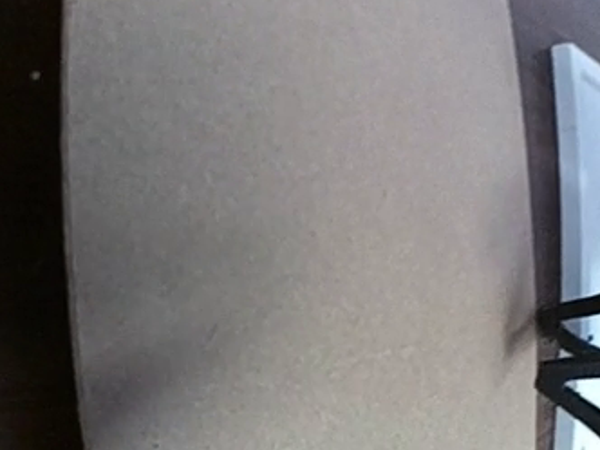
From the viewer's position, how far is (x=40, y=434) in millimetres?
161

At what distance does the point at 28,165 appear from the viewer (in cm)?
16.6

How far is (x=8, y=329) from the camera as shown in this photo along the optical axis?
15.8 centimetres

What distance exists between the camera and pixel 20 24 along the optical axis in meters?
0.17

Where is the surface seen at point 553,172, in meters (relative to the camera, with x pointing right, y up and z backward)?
(0.165, 0.035, -0.371)

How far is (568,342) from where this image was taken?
0.34 m

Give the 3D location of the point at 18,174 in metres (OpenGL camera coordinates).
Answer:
(-0.082, 0.015, -0.164)

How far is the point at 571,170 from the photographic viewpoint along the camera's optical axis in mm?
372

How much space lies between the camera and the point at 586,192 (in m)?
0.37

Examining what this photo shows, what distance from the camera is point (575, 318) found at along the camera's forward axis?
331 mm

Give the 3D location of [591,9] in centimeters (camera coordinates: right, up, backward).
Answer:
(24.4, 18.2, -45.0)

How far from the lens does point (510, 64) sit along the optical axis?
34.4 cm
